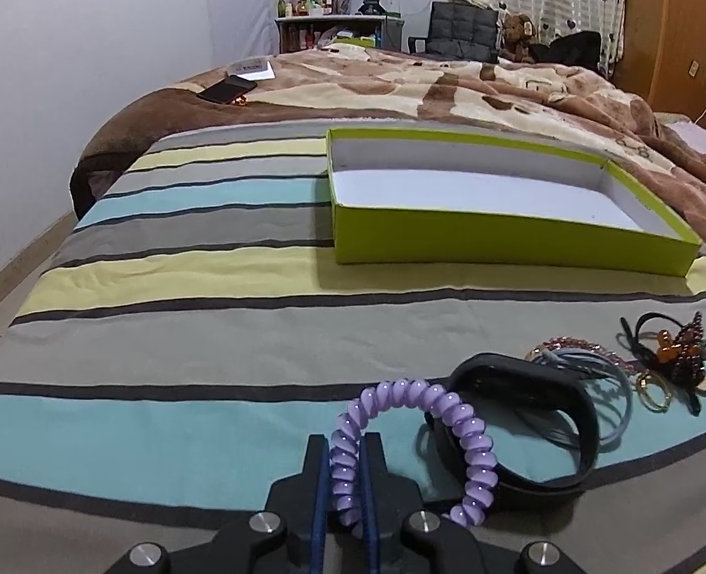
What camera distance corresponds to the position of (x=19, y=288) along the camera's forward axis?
1.02 meters

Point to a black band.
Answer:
(530, 409)

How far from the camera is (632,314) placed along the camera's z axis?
7.43 inches

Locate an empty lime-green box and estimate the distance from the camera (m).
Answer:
(506, 235), 0.204 m

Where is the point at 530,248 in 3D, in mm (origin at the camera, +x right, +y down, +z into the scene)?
(102, -25, 210)

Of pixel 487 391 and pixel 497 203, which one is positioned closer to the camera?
pixel 487 391

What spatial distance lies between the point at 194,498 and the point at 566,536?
128 mm

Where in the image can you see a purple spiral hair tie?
(433, 409)

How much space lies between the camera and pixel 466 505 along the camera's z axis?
3.74 inches

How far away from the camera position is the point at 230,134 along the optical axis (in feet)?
1.31

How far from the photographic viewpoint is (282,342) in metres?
0.17

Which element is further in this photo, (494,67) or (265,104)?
(494,67)

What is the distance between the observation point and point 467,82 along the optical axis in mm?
983

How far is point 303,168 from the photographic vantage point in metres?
0.32

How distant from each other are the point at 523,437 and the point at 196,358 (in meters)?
0.14

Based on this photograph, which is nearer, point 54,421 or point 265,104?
point 54,421

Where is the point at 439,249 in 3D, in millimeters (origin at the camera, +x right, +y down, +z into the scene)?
(47, -21, 208)

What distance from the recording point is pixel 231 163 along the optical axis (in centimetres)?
32.8

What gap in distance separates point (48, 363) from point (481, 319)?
215 millimetres

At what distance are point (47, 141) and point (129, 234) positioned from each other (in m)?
1.34
